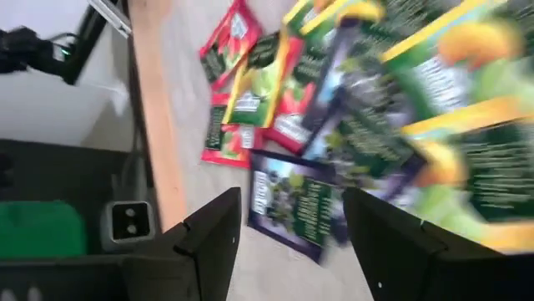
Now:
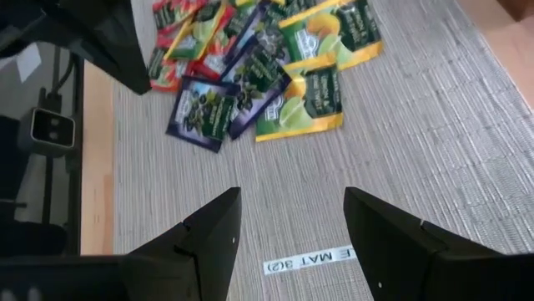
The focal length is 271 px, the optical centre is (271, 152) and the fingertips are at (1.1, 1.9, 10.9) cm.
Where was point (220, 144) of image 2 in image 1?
[321, 251]
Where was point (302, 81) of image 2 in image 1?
[448, 155]
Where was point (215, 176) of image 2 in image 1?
[324, 294]
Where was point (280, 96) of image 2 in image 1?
[412, 184]
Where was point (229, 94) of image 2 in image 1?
[322, 178]
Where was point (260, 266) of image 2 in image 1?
out of view
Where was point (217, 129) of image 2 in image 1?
[315, 230]
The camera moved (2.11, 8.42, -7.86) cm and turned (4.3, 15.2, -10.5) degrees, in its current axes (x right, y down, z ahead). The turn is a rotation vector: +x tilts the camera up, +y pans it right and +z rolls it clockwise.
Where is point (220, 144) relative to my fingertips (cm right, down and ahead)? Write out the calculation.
In image 1: (321, 251)
Lens distortion: small
Without the rotation = (321, 251) rotated by (-4.3, -15.2, 10.5) degrees = (228, 275)
Shift in y = 275 − 144 = 131 px
Pixels from centre = 275 − 152 = 123 px
Depth = (focal length × move down − pixels from centre × move ahead) ÷ shift = (271 × 8.42 − 123 × (-7.86)) ÷ 131 = (2281.82 − (-966.78)) ÷ 131 = 3248.6 ÷ 131 = 24.8 cm
Right of the camera = (x − centre x) × depth ÷ focal length = (220 − 271) × 24.8 ÷ 271 = -4.7 cm
Down from the camera = (y − centre y) × depth ÷ focal length = (144 − 152) × 24.8 ÷ 271 = -0.7 cm
From the fingertips = (right, down, depth) − fingertips = (-4.7, -0.7, 24.8) − (1.1, 1.9, 10.9) = (-5.8, -2.6, 13.9) cm
Would closing now pinch that exact spot? no
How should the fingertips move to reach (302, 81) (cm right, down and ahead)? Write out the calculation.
In image 1: (448, 155)
Lens distortion: small
Without the rotation = (448, 155) rotated by (-4.3, -15.2, 10.5) degrees = (355, 196)
Shift in y = 196 − 81 = 115 px
Pixels from centre = 196 − 152 = 44 px
Depth = (focal length × move down − pixels from centre × move ahead) ÷ shift = (271 × 8.42 − 44 × (-7.86)) ÷ 115 = (2281.82 − (-345.84)) ÷ 115 = 2627.66 ÷ 115 = 22.8 cm
Right of the camera = (x − centre x) × depth ÷ focal length = (302 − 271) × 22.8 ÷ 271 = 2.6 cm
Down from the camera = (y − centre y) × depth ÷ focal length = (81 − 152) × 22.8 ÷ 271 = -6.0 cm
From the fingertips = (right, down, depth) − fingertips = (2.6, -6.0, 22.8) − (1.1, 1.9, 10.9) = (1.5, -7.9, 11.9) cm
Would closing now pinch that exact spot? no
